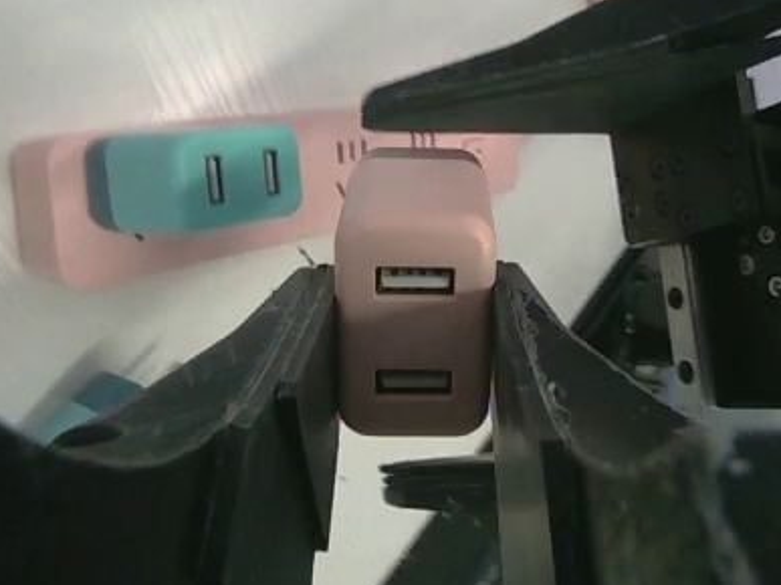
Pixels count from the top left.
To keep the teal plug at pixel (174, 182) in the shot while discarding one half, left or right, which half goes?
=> right
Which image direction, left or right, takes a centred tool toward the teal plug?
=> left
